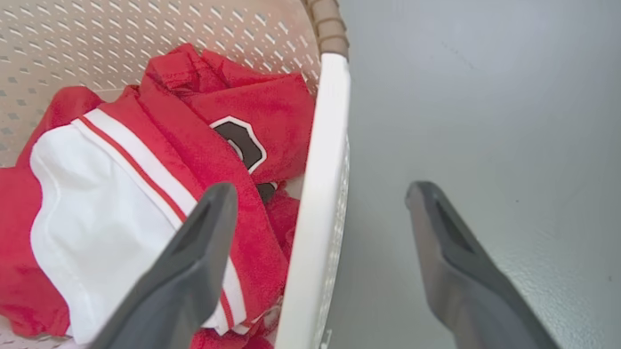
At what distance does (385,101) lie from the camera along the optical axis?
281mm

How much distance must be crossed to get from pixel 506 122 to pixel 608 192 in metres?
0.066

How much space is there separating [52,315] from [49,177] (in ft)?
0.275

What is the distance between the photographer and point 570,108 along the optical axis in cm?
25.2

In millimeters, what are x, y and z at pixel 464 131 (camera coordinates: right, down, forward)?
(94, -26, 264)

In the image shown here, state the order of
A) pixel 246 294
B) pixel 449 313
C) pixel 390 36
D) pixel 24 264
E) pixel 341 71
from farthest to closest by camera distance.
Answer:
pixel 390 36 → pixel 24 264 → pixel 246 294 → pixel 341 71 → pixel 449 313

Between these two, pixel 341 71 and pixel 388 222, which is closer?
pixel 341 71

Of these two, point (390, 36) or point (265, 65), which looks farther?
point (390, 36)

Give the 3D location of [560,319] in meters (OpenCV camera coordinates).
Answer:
(0.133, 0.077, 0.231)

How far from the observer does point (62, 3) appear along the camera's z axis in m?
0.232

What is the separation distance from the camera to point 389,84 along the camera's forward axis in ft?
0.927

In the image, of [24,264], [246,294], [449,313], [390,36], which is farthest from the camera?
[390,36]

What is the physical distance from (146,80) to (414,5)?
18.1cm

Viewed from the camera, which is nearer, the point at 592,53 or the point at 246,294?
the point at 246,294

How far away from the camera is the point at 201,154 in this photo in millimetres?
234

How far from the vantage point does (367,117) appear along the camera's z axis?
28.1 cm

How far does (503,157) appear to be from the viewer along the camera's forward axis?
256mm

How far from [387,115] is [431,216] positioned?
0.192 m

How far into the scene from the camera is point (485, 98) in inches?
10.46

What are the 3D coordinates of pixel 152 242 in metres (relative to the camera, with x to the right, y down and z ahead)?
(-0.078, 0.034, 0.217)

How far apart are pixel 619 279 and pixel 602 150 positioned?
0.070 m

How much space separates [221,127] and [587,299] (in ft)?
0.711

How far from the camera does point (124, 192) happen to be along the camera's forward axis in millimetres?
230
